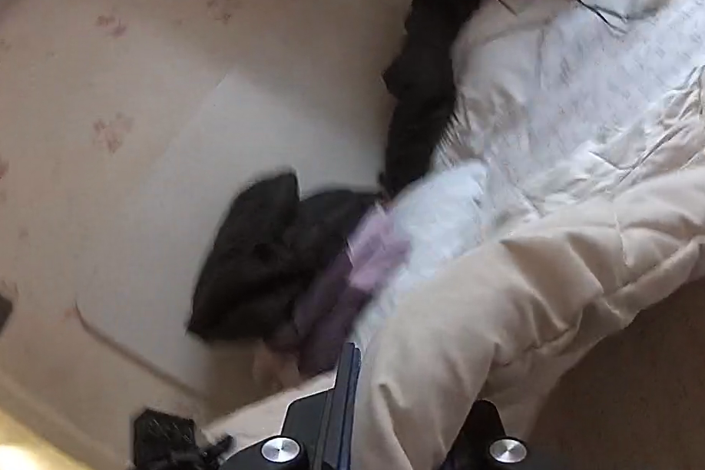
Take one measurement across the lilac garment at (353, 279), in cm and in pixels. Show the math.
Actual size ≈ 30.5 cm
Endpoints: (297, 359), (392, 226)
Apparent size = √((392 - 297)² + (359 - 226)²) = 163 px
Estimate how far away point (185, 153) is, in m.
1.140
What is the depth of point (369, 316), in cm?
83.0
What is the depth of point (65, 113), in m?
1.044
